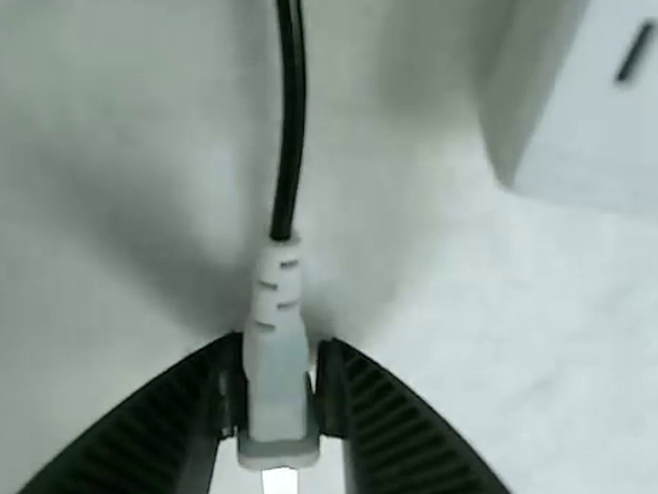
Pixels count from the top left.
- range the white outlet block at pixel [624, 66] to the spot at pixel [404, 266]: 5.1 cm
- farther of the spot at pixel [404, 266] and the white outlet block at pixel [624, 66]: The spot at pixel [404, 266]
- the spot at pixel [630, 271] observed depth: 11.9 cm
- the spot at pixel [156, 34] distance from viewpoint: 9.6 cm
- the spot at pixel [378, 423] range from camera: 10.3 cm
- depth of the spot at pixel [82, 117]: 10.2 cm
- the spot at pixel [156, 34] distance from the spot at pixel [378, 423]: 6.9 cm
